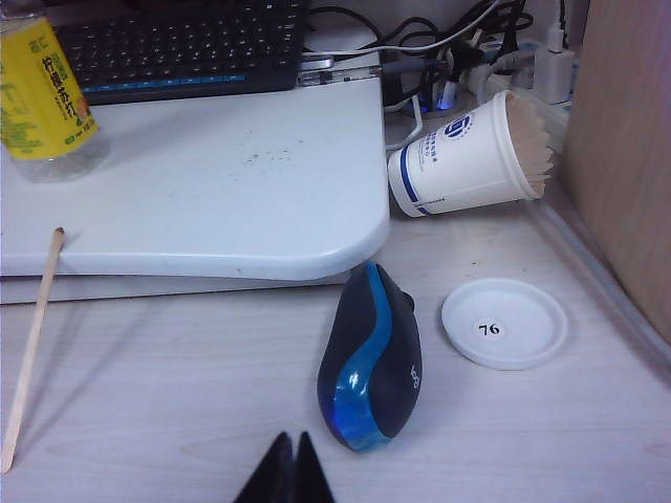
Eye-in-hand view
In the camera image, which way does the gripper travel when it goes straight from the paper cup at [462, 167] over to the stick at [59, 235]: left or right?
left
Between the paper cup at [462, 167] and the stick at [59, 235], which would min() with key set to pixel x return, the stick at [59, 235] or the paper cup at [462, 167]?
the stick
